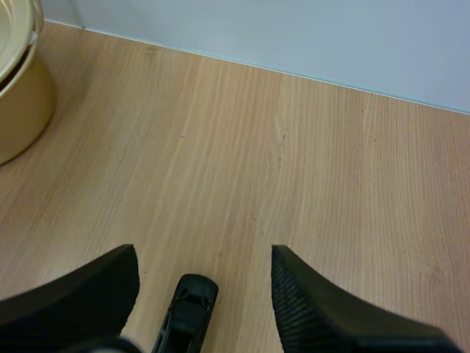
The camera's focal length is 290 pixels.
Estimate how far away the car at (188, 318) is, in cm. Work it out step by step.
Physical size ≈ 2.6 cm
Edges: (168, 310), (207, 325)
Apparent size = √((207 - 168)² + (325 - 310)²) = 42 px
Depth = focal length × physical size / apparent size = 290 × 2.6 / 42 = 18.0 cm
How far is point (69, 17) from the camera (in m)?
0.273
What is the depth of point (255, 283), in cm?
20.3
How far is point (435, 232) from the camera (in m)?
0.230
